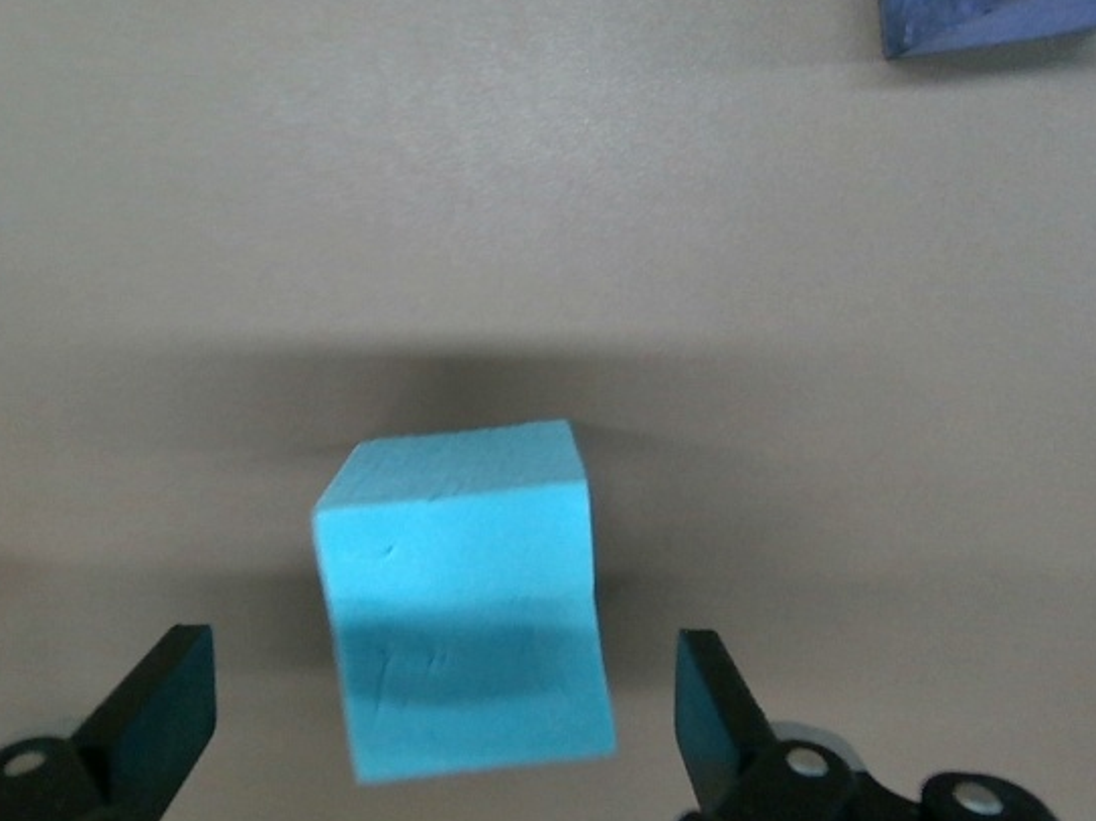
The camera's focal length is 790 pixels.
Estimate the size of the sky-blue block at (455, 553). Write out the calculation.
Real size ≈ 8.0 cm
Edges: (442, 434), (480, 770)
Size in pixels = √((480 − 442)² + (770 − 434)²) = 338 px
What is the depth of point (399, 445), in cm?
21.0
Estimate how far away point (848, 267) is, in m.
0.21
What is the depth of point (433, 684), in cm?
16.5
